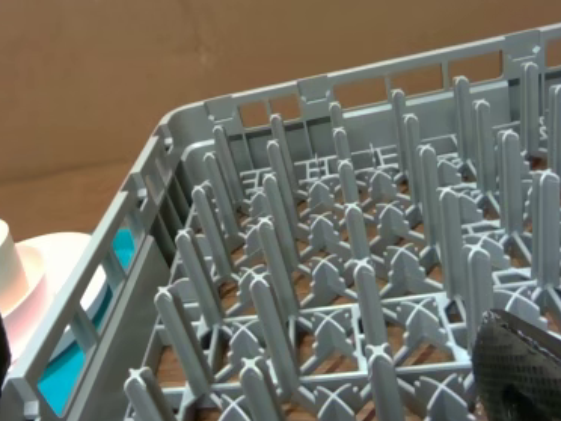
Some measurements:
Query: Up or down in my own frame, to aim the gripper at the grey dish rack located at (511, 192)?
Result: down
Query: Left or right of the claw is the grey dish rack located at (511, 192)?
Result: right
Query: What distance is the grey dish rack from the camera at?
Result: 334 mm
